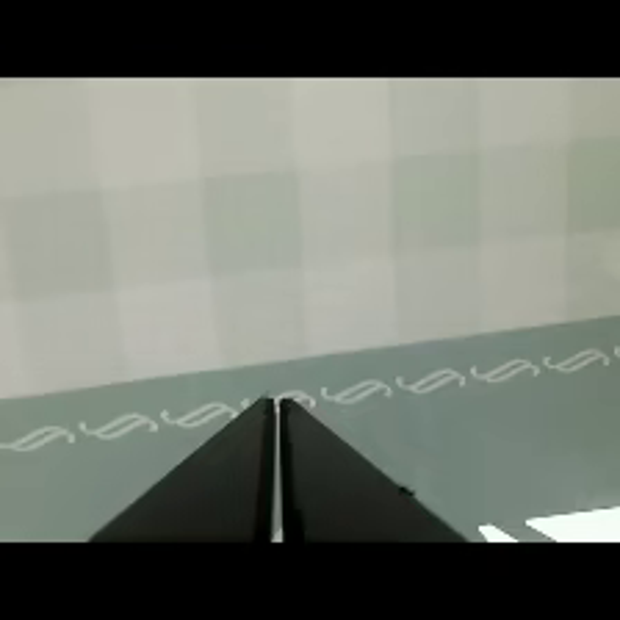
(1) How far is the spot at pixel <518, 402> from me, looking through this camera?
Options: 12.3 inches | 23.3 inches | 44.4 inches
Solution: 12.3 inches
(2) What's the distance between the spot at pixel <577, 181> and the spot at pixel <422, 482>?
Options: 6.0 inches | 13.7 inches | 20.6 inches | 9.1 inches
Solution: 6.0 inches
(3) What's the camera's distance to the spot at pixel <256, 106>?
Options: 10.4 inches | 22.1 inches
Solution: 10.4 inches
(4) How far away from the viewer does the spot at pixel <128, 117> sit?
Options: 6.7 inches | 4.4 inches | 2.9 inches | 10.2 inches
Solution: 10.2 inches
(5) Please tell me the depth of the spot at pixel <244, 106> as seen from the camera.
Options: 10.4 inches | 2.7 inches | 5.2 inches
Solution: 10.4 inches
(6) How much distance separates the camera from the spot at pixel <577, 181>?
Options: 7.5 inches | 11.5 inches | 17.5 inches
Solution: 11.5 inches
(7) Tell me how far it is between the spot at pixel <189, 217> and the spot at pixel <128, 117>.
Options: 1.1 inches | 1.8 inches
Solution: 1.8 inches
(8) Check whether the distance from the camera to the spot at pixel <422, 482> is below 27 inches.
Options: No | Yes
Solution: Yes
